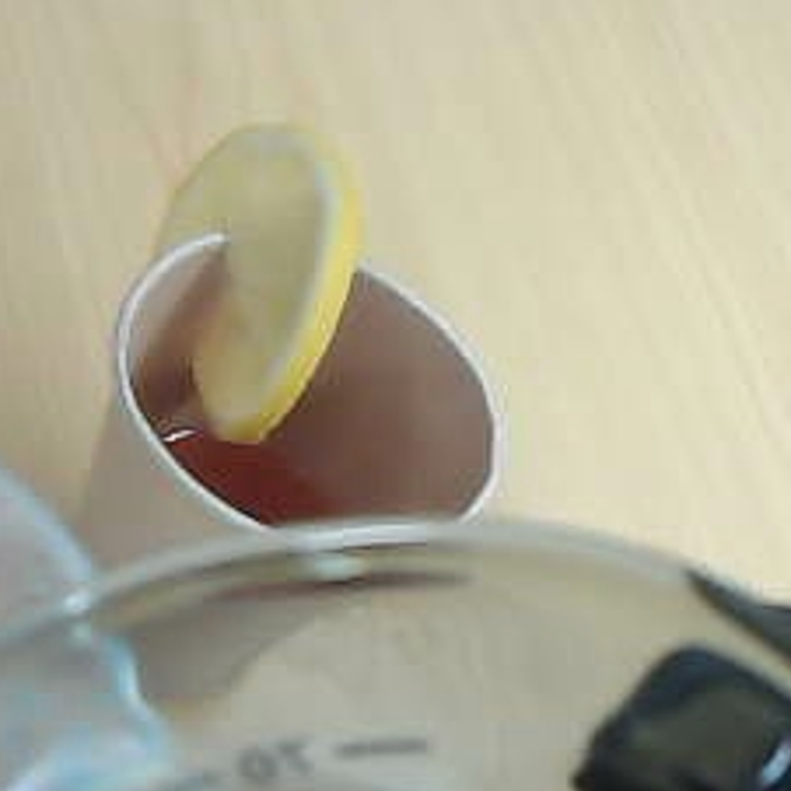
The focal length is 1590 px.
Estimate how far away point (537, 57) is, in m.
0.559
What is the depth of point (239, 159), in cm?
32.0
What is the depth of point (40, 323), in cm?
39.7
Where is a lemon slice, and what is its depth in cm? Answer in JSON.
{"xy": [271, 190], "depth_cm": 31.3}
